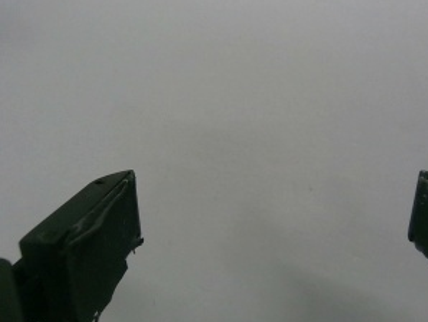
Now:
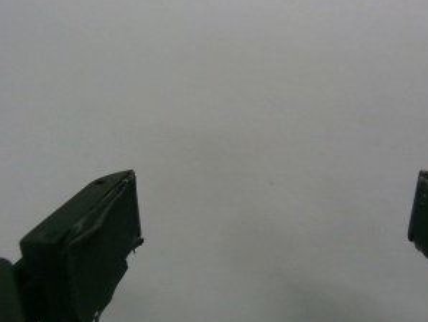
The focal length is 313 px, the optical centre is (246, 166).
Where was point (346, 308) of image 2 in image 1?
[390, 319]
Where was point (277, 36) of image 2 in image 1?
[311, 35]
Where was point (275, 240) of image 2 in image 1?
[313, 245]
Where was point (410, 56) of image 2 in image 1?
out of view
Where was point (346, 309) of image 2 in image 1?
[390, 321]
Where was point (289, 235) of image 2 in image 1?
[328, 240]
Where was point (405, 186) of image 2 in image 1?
out of view
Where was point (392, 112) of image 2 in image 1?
out of view
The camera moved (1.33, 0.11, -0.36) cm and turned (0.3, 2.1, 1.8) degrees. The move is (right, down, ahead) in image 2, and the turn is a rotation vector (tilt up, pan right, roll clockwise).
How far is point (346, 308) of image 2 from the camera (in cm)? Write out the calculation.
Match in image 1: (390, 319)
Lens distortion: small
Corrected for the turn = (390, 319) rotated by (-0.3, -2.1, -1.8) degrees = (381, 314)
Shift in x = 381 - 346 = 35 px
Pixels from centre = 381 - 246 = 135 px
Depth = (focal length · move right - pixels from centre · move ahead) / shift = (313 · 1.33 - 135 · (-0.36)) / 35 = (416.29 - (-48.6)) / 35 = 464.89 / 35 = 13.3 cm
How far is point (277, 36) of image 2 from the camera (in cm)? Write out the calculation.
Match in image 1: (311, 35)
Lens distortion: small
Corrected for the turn = (311, 35) rotated by (-0.3, -2.1, -1.8) degrees = (295, 36)
Shift in x = 295 - 277 = 18 px
Pixels from centre = 295 - 246 = 49 px
Depth = (focal length · move right - pixels from centre · move ahead) / shift = (313 · 1.33 - 49 · (-0.36)) / 18 = (416.29 - (-17.64)) / 18 = 433.93 / 18 = 24.1 cm
